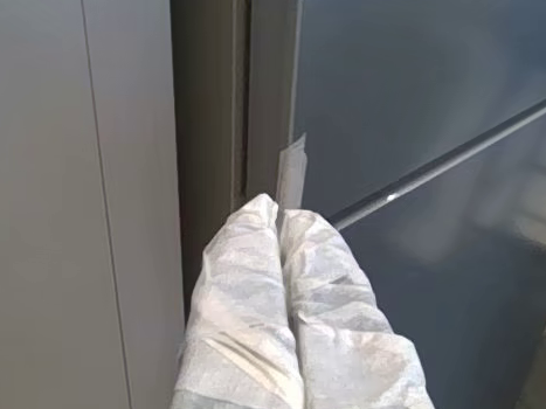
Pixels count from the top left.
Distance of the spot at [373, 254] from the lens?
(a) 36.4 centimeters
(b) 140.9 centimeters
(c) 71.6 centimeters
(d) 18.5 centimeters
(c)
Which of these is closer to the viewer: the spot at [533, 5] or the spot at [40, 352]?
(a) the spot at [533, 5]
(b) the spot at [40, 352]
(b)
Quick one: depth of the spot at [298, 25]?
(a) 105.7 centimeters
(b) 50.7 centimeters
(b)
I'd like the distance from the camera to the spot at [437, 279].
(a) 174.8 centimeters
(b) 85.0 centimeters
(b)
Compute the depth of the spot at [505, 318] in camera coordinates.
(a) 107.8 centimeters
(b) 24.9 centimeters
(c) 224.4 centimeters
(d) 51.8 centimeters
(a)
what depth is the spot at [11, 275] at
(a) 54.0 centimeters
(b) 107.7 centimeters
(a)
